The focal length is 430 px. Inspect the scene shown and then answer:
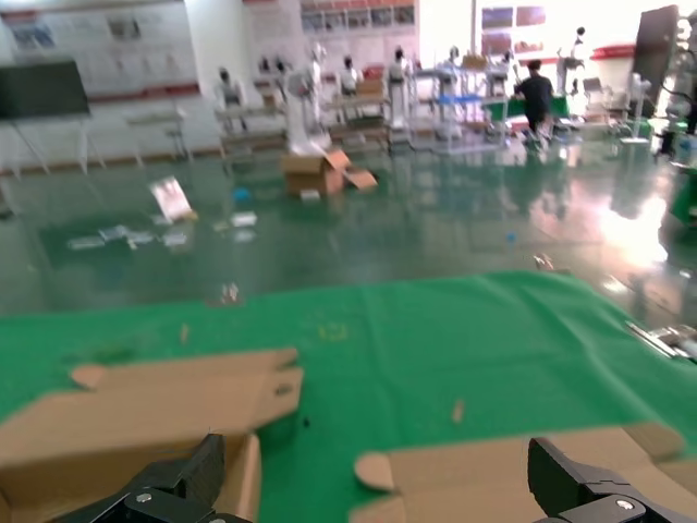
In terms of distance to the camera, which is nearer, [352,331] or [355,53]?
[352,331]

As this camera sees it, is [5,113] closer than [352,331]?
No

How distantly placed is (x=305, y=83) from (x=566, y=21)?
141.09 inches

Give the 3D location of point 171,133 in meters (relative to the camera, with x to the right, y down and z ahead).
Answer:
(-2.502, -1.823, 5.921)

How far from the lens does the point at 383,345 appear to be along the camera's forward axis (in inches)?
23.90

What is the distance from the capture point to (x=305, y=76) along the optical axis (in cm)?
520.8

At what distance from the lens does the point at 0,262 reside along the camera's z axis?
3.490 meters

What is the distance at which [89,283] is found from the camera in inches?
117.46

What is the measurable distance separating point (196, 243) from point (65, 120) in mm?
3857

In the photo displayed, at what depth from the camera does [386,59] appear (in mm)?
5936

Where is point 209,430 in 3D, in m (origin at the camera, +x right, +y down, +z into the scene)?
(-0.137, 0.162, 0.413)

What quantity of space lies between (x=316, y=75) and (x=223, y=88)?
4.647 ft

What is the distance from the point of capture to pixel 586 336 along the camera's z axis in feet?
1.915

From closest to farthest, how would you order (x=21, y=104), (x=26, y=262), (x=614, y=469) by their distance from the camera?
1. (x=614, y=469)
2. (x=26, y=262)
3. (x=21, y=104)

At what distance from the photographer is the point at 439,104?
5883 mm

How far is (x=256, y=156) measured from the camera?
637.0cm

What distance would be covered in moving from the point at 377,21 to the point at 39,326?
6112 millimetres

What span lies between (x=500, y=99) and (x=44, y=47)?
6.008 meters

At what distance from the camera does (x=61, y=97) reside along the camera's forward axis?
223.48 inches

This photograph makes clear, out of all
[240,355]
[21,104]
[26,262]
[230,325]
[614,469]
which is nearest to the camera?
[614,469]

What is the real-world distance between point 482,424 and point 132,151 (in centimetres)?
666.9

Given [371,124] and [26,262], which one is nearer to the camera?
[26,262]

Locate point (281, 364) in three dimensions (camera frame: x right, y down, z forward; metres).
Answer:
(-0.094, 0.136, 0.580)
